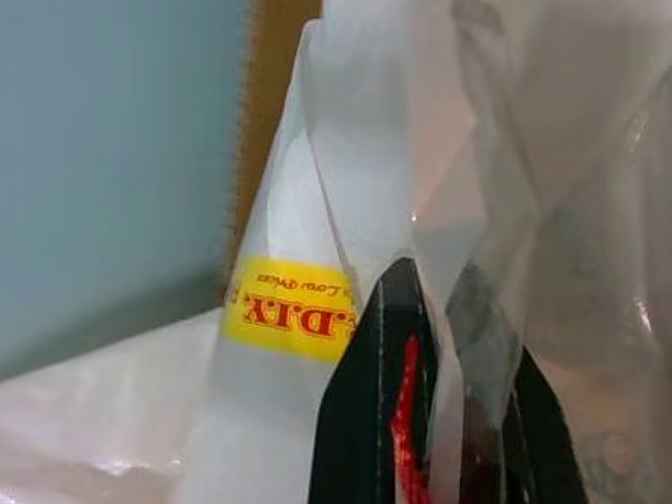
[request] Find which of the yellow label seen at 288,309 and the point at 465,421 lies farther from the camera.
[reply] The yellow label seen at 288,309
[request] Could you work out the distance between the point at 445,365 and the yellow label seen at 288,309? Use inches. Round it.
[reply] Roughly 2 inches
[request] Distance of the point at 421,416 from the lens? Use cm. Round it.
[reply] Roughly 7 centimeters
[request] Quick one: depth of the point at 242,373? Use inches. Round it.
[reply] Roughly 5 inches
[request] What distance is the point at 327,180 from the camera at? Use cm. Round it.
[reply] Roughly 12 centimeters
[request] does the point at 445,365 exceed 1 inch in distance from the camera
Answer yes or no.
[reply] Yes
